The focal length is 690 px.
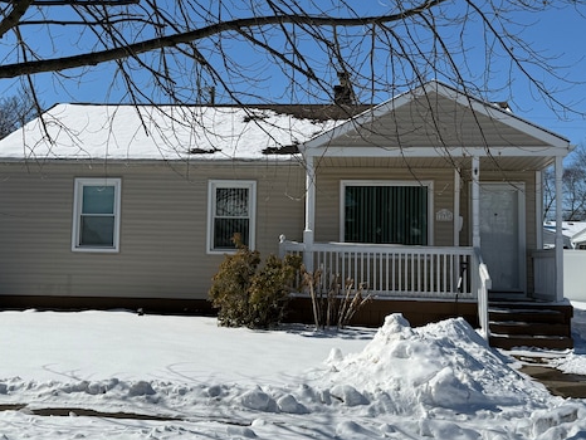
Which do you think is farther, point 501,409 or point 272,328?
point 272,328

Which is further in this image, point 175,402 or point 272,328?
point 272,328

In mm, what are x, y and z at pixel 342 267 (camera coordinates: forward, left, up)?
(12211, -869, -827)

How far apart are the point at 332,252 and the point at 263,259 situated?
64.9 inches

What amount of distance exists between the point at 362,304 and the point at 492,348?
2.49m

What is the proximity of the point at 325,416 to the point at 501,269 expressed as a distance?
30.3ft

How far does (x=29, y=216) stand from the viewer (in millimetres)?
14134

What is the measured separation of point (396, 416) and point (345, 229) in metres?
8.26

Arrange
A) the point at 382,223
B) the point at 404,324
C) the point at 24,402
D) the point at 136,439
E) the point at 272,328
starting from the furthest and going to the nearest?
the point at 382,223 → the point at 272,328 → the point at 404,324 → the point at 24,402 → the point at 136,439

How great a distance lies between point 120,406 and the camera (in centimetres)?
587

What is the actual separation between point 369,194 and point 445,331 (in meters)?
5.27

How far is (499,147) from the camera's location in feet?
38.4

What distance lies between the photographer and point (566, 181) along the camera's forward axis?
166ft

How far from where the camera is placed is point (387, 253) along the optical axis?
12.6 meters

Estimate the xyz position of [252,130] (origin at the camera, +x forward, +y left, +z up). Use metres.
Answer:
(15.35, 0.92, 2.01)

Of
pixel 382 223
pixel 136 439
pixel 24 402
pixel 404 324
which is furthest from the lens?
pixel 382 223

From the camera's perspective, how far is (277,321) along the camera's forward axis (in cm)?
1154

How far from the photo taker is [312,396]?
6170 mm

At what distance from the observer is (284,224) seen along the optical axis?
14.1 metres

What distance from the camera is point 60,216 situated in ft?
46.4

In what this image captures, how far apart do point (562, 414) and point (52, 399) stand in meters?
4.14

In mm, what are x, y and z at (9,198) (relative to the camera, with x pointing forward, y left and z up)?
(14174, 5931, 459)

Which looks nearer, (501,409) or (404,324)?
(501,409)
